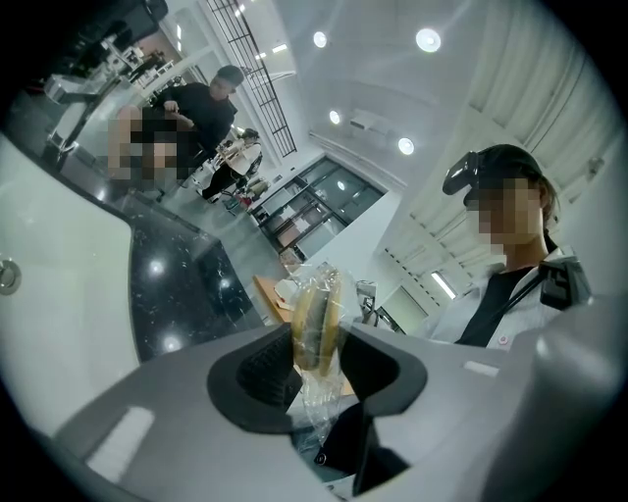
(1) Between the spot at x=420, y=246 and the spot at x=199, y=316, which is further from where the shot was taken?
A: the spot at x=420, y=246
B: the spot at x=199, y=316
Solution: A
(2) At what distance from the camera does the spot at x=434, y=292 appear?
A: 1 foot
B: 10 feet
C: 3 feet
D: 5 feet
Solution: B
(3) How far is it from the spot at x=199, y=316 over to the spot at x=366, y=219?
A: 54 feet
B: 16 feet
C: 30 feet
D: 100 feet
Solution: B
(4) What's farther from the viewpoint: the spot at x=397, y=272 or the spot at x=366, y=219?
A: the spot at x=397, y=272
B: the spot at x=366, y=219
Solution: B
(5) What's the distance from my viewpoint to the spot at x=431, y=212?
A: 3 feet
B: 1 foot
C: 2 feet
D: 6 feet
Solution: D
